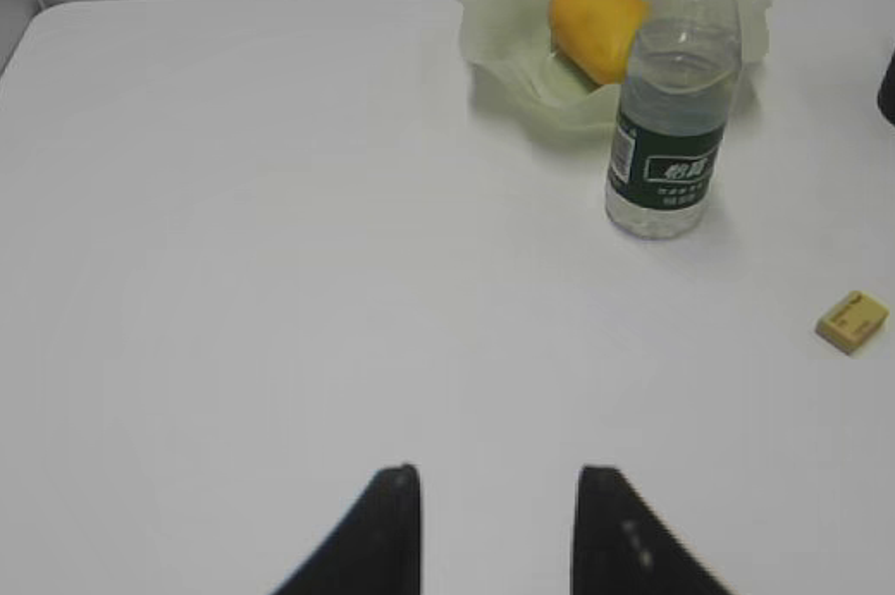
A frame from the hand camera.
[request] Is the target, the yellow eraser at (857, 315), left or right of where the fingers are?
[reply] right
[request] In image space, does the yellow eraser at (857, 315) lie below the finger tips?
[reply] nope
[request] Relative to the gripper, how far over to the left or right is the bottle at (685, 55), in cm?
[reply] right by 9.7 centimeters
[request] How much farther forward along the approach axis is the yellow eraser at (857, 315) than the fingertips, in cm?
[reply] 31.1 centimeters
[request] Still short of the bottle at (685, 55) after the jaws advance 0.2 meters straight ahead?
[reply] yep
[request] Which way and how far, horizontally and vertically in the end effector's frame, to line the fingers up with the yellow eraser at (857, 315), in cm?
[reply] right by 19.2 centimeters, down by 8.9 centimeters
